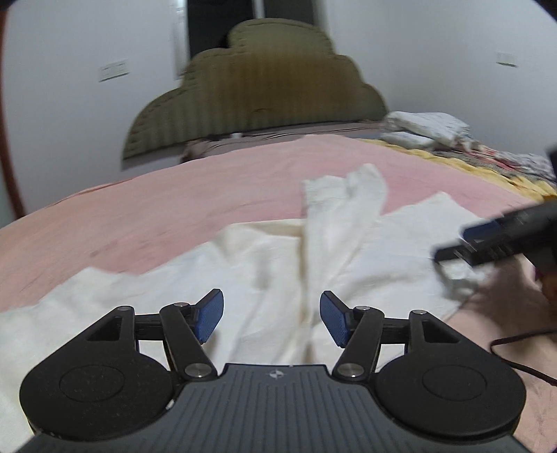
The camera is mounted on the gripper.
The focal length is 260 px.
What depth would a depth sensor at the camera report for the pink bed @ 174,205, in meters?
0.44 metres.
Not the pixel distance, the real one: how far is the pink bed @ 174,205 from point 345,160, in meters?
0.42 metres.
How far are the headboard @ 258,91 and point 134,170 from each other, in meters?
0.91 metres.
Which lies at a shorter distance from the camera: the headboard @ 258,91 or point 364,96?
The headboard @ 258,91.
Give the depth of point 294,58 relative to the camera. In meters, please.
1.49 metres.
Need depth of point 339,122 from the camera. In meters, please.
1.85 metres.
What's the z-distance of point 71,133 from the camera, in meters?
1.08 metres.
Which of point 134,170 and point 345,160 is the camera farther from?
Point 134,170.
